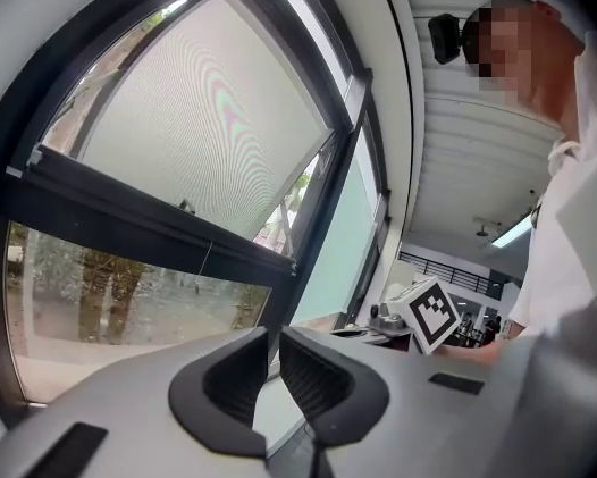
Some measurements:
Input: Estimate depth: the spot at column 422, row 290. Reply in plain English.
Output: The depth is 16.7 centimeters.
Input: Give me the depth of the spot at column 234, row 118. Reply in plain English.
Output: Its depth is about 53.6 centimeters.
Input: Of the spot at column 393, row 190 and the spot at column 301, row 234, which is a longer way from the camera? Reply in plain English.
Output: The spot at column 393, row 190 is further.
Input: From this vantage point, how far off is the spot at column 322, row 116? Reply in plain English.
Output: The depth is 77.6 centimeters.
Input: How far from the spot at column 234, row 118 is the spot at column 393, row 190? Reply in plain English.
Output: Around 246.1 centimeters.
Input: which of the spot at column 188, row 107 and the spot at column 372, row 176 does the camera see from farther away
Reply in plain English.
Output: I think the spot at column 372, row 176.
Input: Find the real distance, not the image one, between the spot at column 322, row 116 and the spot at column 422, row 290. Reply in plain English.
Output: Straight line: 90.8 centimeters.
